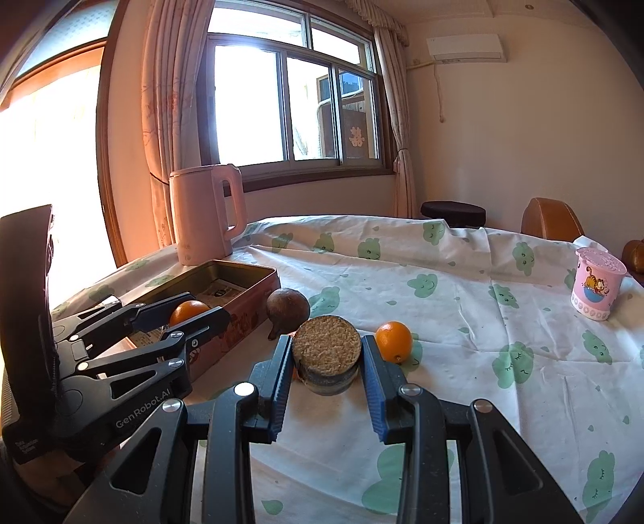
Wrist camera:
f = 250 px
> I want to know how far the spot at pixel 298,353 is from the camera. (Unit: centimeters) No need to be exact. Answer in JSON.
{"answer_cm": 11}
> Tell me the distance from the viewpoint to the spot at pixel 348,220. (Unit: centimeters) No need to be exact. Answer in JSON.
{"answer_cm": 49}
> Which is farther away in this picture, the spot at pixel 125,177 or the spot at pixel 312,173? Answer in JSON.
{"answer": "spot at pixel 312,173"}
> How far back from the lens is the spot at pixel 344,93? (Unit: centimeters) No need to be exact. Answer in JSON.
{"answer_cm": 171}
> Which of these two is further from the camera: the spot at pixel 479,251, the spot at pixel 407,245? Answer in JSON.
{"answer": "spot at pixel 407,245"}
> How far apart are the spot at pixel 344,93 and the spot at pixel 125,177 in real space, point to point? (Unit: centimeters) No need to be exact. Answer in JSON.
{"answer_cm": 182}
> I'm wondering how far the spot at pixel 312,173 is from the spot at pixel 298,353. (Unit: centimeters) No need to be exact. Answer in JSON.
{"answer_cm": 164}
